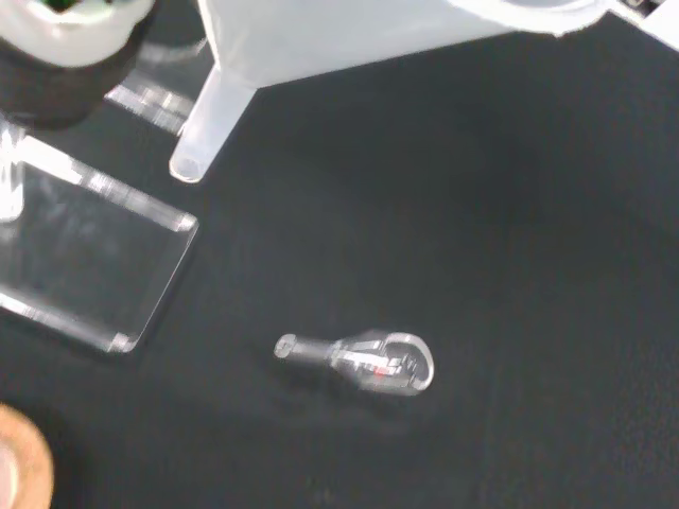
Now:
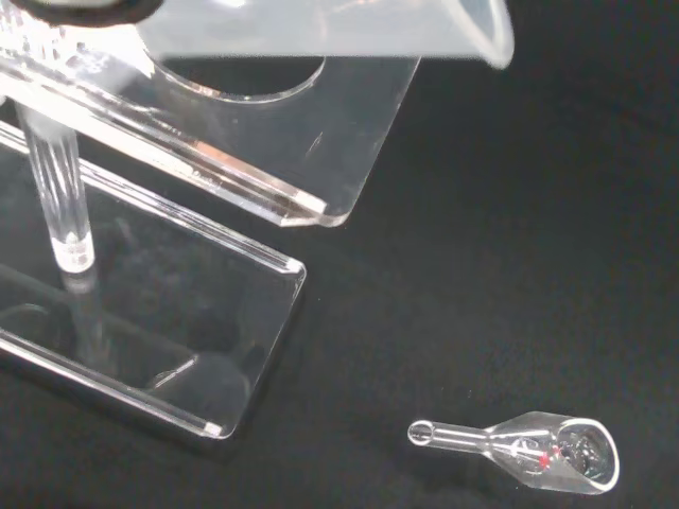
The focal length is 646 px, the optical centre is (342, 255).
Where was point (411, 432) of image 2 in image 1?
[276, 348]
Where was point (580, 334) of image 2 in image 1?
[412, 284]
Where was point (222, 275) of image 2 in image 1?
[127, 228]
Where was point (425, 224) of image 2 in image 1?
[295, 197]
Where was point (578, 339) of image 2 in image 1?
[410, 288]
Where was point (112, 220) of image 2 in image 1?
[38, 180]
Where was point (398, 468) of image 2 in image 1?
[267, 375]
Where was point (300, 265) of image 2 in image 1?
[192, 224]
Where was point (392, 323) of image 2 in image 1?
[265, 271]
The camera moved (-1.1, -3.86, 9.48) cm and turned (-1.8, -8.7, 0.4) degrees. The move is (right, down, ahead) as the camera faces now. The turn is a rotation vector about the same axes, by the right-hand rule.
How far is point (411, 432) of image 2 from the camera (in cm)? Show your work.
In image 1: (276, 348)
Lens distortion: small
With the camera's turn undone = (276, 348) rotated by (1.8, 8.7, -0.4) degrees = (375, 327)
Parallax in y = 327 − 432 = -105 px
Pixels from centre = 327 − 255 = 72 px
Depth = (focal length × move down − pixels from centre × move ahead) / parallax = (646 × (-3.86) − 72 × 9.48) / (-105) = (-2493.56 − 682.56) / (-105) = -3176.12 / (-105) = 30.2 cm
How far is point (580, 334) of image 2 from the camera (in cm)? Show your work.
In image 1: (412, 284)
Lens distortion: small
With the camera's turn undone = (412, 284) rotated by (1.8, 8.7, -0.4) degrees = (514, 263)
Parallax in y = 263 − 334 = -71 px
Pixels from centre = 263 − 255 = 8 px
Depth = (focal length × move down − pixels from centre × move ahead) / parallax = (646 × (-3.86) − 8 × 9.48) / (-71) = (-2493.56 − 75.84) / (-71) = -2569.4 / (-71) = 36.2 cm
